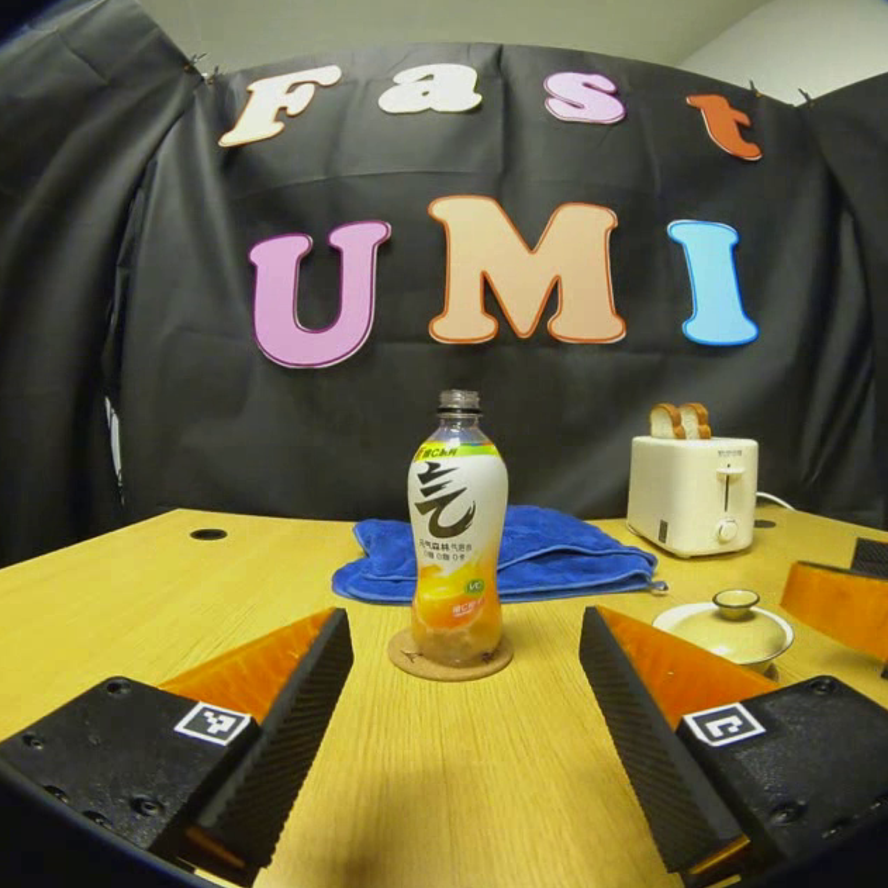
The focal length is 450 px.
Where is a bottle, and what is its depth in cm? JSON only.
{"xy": [455, 466], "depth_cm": 23.9}
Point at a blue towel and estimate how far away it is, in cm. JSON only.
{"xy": [562, 557], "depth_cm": 41.0}
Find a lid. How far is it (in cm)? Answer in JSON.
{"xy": [725, 625], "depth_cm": 19.6}
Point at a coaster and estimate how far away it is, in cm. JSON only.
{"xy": [406, 656], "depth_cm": 26.4}
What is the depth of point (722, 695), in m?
0.079
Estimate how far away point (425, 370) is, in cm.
73.3
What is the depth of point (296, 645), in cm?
11.0
